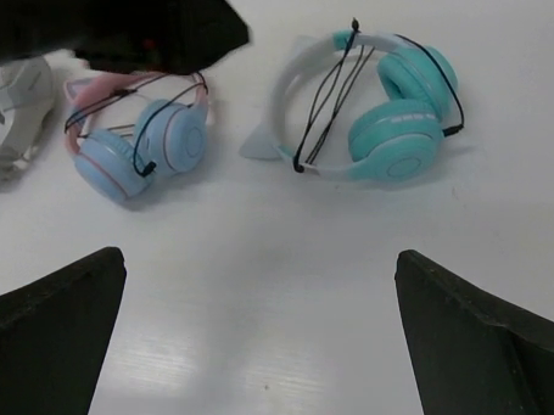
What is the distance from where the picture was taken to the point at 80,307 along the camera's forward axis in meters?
0.117

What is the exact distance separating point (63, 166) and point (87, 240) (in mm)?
116

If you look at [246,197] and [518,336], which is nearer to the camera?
[518,336]

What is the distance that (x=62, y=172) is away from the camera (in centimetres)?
59.0

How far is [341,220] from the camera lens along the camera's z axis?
0.486 meters

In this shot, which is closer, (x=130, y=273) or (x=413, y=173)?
(x=413, y=173)

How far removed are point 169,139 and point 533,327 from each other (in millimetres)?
444

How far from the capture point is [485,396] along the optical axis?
0.283 feet

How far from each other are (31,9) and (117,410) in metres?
0.365

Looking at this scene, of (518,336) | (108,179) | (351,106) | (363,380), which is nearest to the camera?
(518,336)

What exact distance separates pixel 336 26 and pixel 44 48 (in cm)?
42.7

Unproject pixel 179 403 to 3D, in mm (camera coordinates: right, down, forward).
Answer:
(-90, 181, 443)

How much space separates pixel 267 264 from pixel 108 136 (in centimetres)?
21.3

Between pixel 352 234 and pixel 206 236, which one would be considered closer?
pixel 352 234

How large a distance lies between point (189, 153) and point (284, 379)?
0.814ft

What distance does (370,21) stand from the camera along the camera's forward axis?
59.1 centimetres

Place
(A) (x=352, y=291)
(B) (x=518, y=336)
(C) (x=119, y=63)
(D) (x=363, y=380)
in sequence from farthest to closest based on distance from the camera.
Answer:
(A) (x=352, y=291) → (D) (x=363, y=380) → (C) (x=119, y=63) → (B) (x=518, y=336)

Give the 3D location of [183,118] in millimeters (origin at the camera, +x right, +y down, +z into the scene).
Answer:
(-98, -93, 500)

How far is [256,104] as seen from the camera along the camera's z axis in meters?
0.573

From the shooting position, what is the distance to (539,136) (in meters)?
0.481

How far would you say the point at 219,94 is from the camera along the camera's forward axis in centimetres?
59.1

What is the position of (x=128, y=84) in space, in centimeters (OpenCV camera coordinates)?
(-19.4, -16.0, 61.8)

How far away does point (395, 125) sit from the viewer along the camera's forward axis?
17.18 inches
